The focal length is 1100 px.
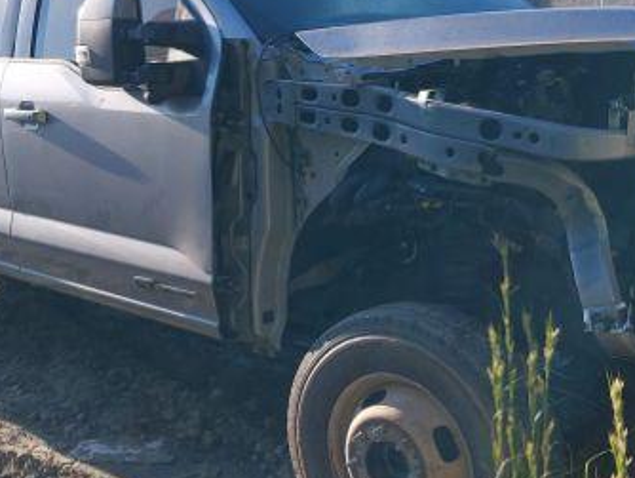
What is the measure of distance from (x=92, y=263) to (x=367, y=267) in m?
1.10

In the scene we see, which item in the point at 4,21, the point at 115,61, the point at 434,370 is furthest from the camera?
the point at 4,21

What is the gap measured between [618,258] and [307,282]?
3.58ft

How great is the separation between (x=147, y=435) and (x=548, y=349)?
249 cm

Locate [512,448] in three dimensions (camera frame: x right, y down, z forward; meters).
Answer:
(0.47, 0.50, 2.65)

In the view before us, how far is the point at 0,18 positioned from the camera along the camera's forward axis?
15.4 feet

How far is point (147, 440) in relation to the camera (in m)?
4.48

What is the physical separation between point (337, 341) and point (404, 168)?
570 millimetres

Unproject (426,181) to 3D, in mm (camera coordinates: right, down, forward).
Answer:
(329, -172, 3298)

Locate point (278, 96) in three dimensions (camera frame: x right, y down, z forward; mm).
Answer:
(-121, -442, 3396)

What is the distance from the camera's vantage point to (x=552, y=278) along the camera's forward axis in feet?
10.5

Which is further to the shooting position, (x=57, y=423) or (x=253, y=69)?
(x=57, y=423)

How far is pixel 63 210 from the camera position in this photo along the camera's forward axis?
4.24 metres

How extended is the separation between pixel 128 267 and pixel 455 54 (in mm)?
1537

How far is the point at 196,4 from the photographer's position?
369cm

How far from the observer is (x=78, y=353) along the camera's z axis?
5.49m

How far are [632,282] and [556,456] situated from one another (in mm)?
501

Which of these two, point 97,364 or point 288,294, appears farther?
point 97,364

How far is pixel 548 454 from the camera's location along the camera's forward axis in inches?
106

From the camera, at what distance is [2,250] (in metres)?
4.66

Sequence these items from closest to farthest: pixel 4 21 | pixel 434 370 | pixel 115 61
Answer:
pixel 434 370, pixel 115 61, pixel 4 21

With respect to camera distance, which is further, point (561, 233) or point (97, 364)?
point (97, 364)

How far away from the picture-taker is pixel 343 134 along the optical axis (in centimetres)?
321
